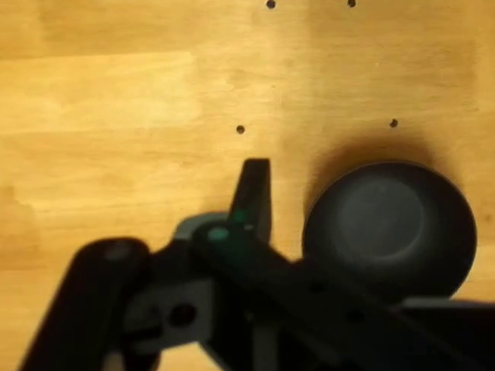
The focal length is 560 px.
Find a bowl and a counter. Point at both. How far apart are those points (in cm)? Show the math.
Bowl: at (384, 221), depth ≈ 59.2 cm
Counter: at (119, 95), depth ≈ 57.0 cm
Difference across the image ≈ 30.4 cm
Depth difference = 59.2 - 57.0 = 2.2 cm
Distance = √(difference across the image² + depth difference²) = √(30.4² + 2.2²) = 30.5 cm
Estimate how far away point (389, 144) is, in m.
0.584
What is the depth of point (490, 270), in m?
0.615
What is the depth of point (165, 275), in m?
0.110
